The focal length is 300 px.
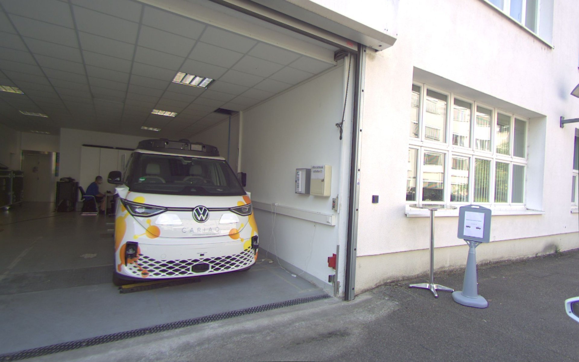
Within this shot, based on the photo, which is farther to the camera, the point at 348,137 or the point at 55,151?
the point at 55,151

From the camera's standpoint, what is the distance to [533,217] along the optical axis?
6804 millimetres

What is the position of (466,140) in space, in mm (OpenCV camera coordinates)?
(3471, -821, 5910)

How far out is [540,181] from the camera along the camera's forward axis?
22.8 feet

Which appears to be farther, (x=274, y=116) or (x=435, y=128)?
(x=435, y=128)

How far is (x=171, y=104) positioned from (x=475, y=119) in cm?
686

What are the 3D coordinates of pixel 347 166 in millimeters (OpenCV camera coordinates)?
(746, -208, 3979)

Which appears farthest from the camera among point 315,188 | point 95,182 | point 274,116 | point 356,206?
point 95,182

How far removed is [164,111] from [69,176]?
261 inches

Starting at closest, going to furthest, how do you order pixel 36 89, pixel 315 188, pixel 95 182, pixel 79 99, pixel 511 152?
pixel 315 188 < pixel 36 89 < pixel 79 99 < pixel 511 152 < pixel 95 182

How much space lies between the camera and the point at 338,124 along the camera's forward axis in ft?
13.2

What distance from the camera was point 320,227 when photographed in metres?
4.31

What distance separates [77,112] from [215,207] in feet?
21.9

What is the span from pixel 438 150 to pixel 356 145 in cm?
245

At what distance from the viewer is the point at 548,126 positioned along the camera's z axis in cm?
707

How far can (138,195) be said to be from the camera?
12.4 feet

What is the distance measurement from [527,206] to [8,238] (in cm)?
1154

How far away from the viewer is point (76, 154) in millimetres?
11474

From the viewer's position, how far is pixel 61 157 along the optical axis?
1123cm

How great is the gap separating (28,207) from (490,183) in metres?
17.6

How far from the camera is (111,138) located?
12.0 metres

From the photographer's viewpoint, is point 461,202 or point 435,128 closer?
point 461,202

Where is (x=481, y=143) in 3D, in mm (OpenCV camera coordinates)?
(4250, -852, 6656)
